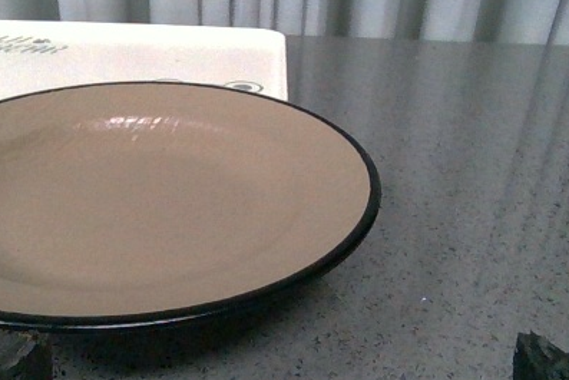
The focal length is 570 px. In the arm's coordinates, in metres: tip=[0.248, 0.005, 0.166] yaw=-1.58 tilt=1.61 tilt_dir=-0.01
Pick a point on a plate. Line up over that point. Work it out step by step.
Plate: at (148, 204)
Spot straight below the gripper: below the picture
Error right in the picture ≈ -0.049 m
Error up in the picture ≈ 0.179 m
Picture right, in the arm's axes = (cos(yaw), sin(yaw)) = (cos(-1.58), sin(-1.58)) = (-0.009, -1.000)
Picture up, in the arm's axes = (-sin(yaw), cos(yaw)) = (1.000, -0.009)
Move = error right × picture right + error up × picture up = -0.049 × (-0.009, -1.000) + 0.179 × (1.000, -0.009) = (0.179, 0.047) m
Goal = tip + move = (0.248, 0.005) + (0.179, 0.047) = (0.427, 0.052) m
Length of the move = √(0.179² + 0.047²) = 0.185 m
Lined up before the move (within 0.02 m)? 0.185 ≥ 0.02, so no
